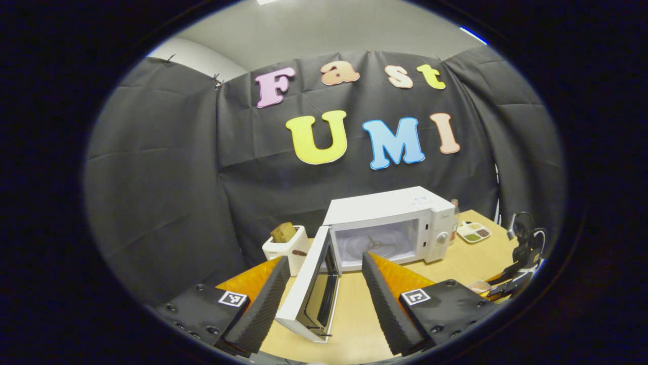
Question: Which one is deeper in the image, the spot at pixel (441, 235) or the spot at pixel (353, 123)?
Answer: The spot at pixel (353, 123)

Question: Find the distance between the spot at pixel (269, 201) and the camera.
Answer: Approximately 0.879 m

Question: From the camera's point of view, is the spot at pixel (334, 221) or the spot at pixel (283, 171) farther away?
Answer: The spot at pixel (283, 171)

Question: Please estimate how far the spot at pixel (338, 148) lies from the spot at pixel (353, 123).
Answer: Approximately 0.195 m

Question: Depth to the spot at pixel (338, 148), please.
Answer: Approximately 0.870 m

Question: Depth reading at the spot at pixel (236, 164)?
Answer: Approximately 0.841 m

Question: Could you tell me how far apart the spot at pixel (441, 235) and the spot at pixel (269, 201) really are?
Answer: Approximately 0.848 m

